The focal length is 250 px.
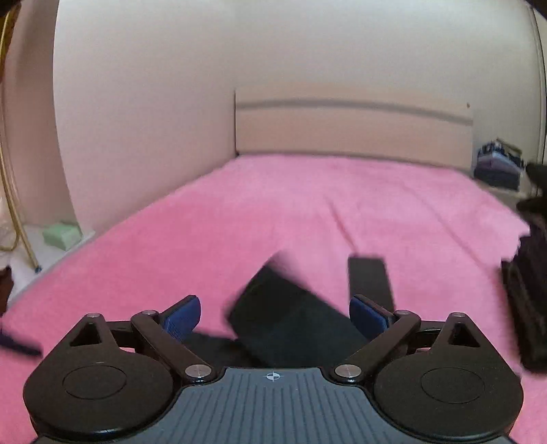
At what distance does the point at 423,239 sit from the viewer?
456 mm

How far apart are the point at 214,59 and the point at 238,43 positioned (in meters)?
0.32

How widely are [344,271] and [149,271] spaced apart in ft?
1.10

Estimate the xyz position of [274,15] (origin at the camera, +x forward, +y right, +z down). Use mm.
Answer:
(1161, 44, -1372)

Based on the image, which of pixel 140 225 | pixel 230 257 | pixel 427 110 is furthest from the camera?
pixel 427 110

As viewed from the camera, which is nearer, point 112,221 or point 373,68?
point 112,221

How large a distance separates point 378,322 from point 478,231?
1.959 ft

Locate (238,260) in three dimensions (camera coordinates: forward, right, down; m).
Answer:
(0.440, -0.052, 0.048)

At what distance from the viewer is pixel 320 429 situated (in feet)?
0.12

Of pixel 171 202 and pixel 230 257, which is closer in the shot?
pixel 230 257

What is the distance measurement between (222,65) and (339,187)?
1057 mm

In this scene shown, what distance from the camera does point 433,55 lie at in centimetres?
102.6

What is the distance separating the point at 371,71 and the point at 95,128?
56.70 inches

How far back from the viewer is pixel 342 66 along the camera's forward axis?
1.23 metres

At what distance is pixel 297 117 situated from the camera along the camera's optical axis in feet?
4.49

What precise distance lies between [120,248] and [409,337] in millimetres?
570

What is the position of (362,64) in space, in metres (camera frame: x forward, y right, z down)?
(1.190, 0.561, -1.000)

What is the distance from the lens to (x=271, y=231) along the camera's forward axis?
0.53 m

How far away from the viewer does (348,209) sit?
60.5 centimetres

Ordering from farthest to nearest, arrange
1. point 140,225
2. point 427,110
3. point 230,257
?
point 427,110
point 140,225
point 230,257

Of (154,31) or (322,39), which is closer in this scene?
(154,31)

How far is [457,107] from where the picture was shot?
3.480 feet

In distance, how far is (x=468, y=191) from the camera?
71.3 centimetres
